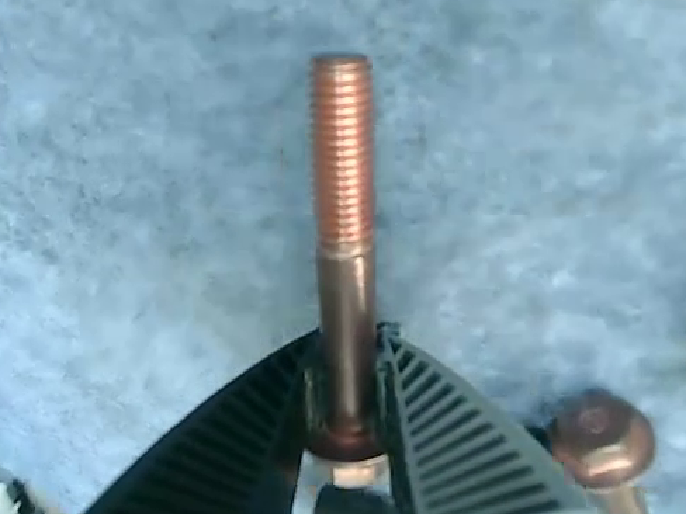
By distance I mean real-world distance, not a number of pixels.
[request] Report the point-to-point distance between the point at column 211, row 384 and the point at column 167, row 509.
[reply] 3.0 inches
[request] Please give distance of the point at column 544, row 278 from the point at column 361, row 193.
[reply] 1.6 inches
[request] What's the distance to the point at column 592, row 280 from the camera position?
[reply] 4.5 inches
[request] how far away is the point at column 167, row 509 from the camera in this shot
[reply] 3.4 inches
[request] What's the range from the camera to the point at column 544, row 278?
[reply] 4.6 inches
